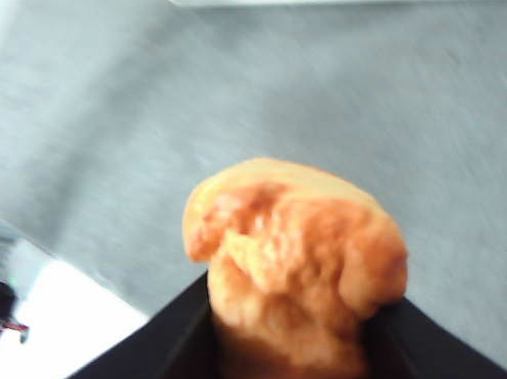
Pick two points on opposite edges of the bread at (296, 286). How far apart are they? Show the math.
Actual span ≈ 3.9 cm
Edges: (185, 243), (371, 315)
Apparent span = √((371 - 185)² + (315 - 243)²) = 199 px
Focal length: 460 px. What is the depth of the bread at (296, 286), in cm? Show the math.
Distance = focal length · actual span / apparent span = 460 · 3.9 / 199 = 9.0 cm
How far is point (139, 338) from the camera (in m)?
0.08
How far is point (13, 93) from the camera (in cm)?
68.2
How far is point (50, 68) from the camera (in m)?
0.64
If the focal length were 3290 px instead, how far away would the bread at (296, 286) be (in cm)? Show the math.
Distance = focal length · actual span / apparent span = 3290 · 3.9 / 199 = 64.5 cm
